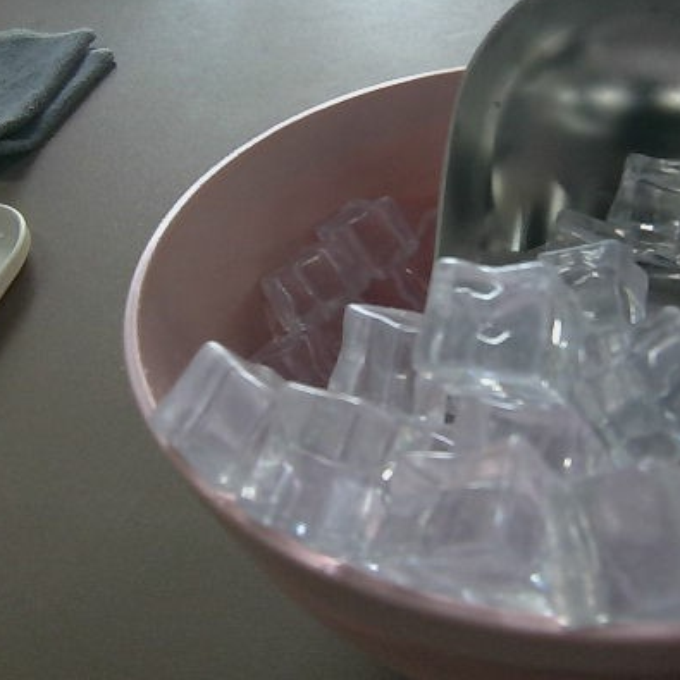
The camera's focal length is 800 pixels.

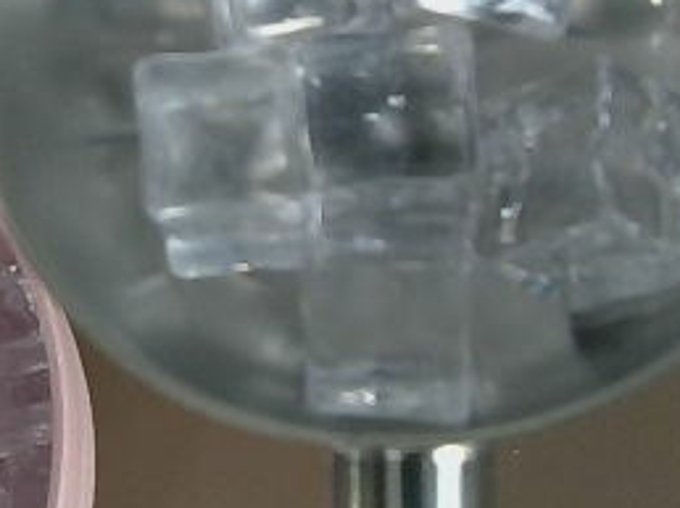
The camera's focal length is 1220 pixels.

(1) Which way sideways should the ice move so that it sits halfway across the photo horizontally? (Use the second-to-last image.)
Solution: right
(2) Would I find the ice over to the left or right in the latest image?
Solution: left
